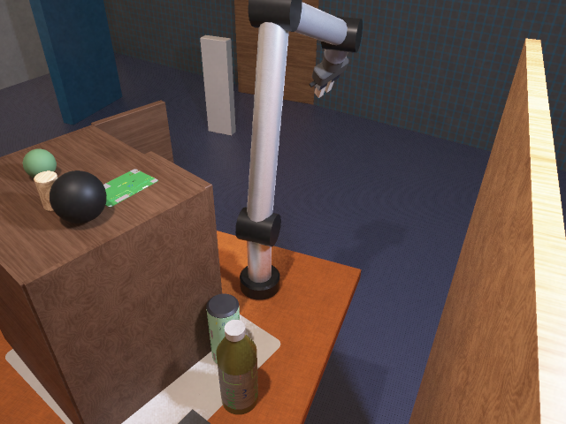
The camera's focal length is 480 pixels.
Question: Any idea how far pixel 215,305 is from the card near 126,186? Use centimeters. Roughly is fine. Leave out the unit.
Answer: 24

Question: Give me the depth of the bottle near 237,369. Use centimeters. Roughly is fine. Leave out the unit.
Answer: 70

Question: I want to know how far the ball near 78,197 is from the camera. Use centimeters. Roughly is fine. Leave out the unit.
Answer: 57

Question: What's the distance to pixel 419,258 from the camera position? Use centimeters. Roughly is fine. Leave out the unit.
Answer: 232

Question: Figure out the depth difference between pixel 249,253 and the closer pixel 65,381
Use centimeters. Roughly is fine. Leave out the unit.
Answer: 29

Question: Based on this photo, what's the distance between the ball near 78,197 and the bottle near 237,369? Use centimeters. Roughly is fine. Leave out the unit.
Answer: 33

